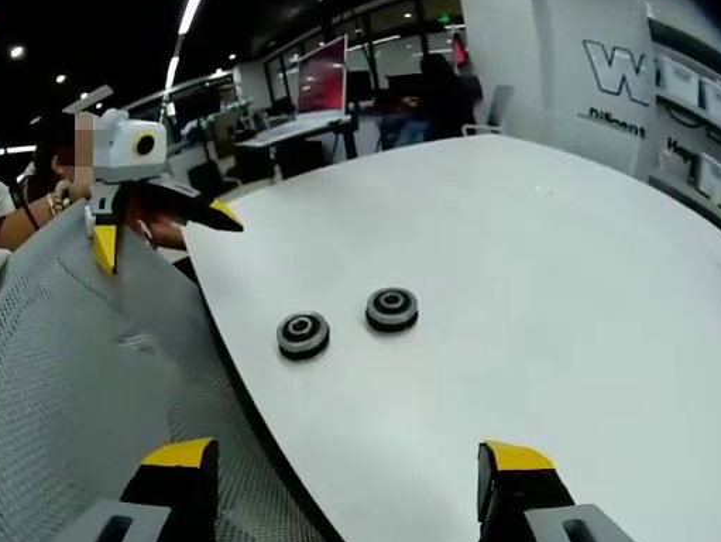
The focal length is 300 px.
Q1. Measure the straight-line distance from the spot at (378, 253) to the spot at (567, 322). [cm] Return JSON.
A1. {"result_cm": 21.9}

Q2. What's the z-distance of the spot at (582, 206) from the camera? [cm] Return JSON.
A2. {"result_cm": 43.5}

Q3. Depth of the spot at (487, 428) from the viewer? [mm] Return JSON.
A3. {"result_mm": 160}

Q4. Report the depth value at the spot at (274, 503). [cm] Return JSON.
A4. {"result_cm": 13.5}

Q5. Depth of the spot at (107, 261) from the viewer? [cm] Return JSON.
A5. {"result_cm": 16.7}

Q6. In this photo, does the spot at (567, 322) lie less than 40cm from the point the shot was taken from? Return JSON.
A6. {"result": true}

